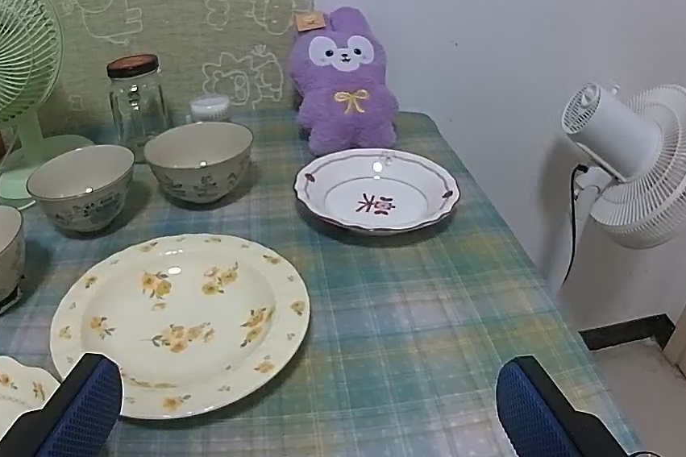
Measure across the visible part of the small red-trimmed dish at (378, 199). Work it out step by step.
Real size ≈ 17.7 cm
Opposite edges: (293, 192), (460, 192)
Apparent size = 460 - 293 = 167 px
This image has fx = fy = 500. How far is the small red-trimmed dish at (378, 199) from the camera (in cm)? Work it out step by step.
Distance from the camera = focal length * real size / apparent size = 500 * 17.7 / 167 = 53.0 cm
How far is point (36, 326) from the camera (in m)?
0.396
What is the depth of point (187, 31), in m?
0.698
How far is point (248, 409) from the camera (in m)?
0.330
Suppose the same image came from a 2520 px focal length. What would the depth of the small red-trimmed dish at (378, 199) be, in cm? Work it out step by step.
Distance from the camera = focal length * real size / apparent size = 2520 * 17.7 / 167 = 267.1 cm
